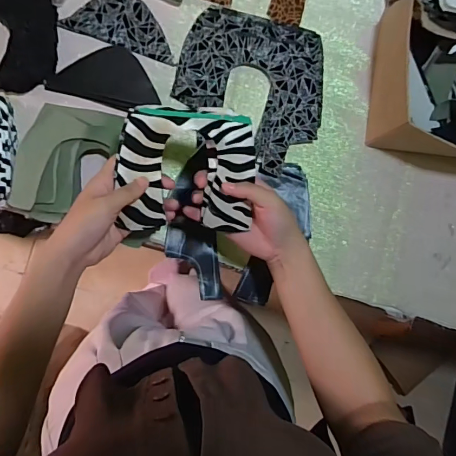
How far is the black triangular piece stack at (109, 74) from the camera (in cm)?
56.1
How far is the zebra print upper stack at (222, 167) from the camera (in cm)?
44.1
